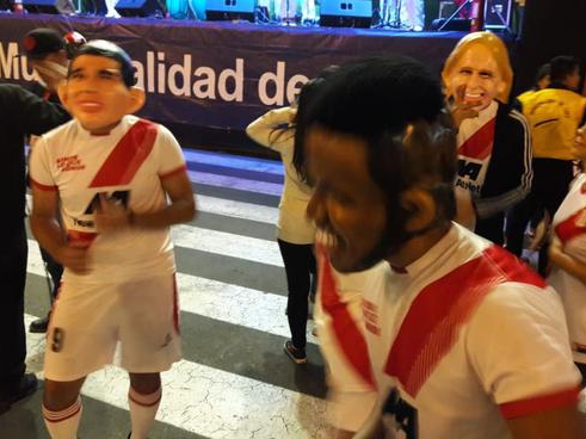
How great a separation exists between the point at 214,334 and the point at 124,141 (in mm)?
2024

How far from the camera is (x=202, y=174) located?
7.95 m

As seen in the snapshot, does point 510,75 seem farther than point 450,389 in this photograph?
Yes

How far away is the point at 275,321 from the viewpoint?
414cm

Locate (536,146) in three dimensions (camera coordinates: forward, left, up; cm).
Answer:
(477, -201, 61)

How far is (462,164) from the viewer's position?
2.55 m

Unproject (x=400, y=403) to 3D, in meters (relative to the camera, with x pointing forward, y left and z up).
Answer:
(1.09, -0.20, -0.35)

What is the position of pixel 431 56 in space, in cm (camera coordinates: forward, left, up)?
(703, -168, 198)

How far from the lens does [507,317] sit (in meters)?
0.86

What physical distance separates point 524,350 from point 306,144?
465 mm

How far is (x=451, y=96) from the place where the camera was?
7.54 feet

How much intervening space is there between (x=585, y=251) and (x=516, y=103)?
916mm

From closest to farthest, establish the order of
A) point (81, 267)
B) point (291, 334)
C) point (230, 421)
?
1. point (81, 267)
2. point (230, 421)
3. point (291, 334)

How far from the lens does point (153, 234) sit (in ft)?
7.64

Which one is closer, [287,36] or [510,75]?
[510,75]

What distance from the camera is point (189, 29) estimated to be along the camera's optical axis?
27.7 ft

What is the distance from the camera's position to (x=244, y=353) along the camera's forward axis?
3733mm

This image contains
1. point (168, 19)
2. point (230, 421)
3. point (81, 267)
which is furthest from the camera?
point (168, 19)

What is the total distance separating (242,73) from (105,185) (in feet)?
20.7

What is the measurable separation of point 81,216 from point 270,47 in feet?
20.4

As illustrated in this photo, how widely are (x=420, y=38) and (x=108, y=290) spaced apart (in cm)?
585

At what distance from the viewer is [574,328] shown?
232cm

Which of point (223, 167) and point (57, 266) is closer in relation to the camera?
point (57, 266)
